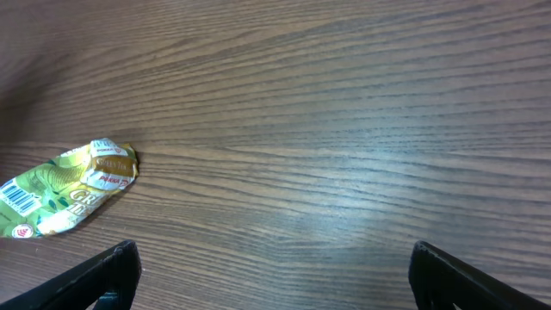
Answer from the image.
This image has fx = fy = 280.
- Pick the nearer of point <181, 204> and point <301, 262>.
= point <301, 262>
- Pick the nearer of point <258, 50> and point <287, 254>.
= point <287, 254>
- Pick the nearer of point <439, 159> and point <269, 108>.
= point <439, 159>
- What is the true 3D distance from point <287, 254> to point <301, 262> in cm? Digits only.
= 1.3
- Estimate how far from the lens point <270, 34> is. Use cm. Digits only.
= 27.1
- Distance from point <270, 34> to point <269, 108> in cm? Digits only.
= 7.7
